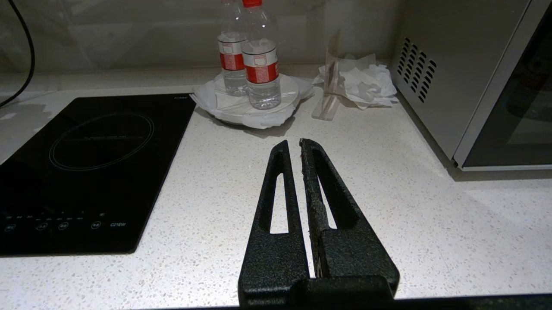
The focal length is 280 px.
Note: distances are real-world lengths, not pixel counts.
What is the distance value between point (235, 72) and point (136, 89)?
0.986 ft

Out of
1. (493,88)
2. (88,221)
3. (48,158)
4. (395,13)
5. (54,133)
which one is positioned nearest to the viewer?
(493,88)

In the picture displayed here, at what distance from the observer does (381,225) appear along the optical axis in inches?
15.12

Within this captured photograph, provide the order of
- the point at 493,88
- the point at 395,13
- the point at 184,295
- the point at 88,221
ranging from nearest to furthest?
1. the point at 184,295
2. the point at 493,88
3. the point at 88,221
4. the point at 395,13

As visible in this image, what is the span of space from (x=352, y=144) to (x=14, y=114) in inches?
30.47

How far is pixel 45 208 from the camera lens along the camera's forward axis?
16.52 inches

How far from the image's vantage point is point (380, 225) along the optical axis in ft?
1.260

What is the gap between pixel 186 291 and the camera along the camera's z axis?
12.75 inches

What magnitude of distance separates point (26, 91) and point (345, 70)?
0.829 meters

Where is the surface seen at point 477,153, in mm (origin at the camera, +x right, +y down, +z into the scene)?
(297, -3, 407)

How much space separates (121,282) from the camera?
13.17 inches

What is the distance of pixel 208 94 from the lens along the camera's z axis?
591mm

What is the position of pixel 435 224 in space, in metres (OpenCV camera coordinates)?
(0.221, 0.095, 0.381)

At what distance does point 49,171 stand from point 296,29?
22.97 inches

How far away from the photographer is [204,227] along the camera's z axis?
1.284ft

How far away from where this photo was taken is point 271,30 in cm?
48.6

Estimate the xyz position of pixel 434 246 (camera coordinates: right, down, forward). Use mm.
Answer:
(205, 118, 356)

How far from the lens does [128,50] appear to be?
691 mm

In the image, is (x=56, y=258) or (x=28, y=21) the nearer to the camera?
(x=56, y=258)

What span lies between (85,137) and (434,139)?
2.259 feet

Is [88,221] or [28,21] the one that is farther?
[28,21]

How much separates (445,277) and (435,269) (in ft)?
0.042

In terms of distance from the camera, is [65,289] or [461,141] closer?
[65,289]
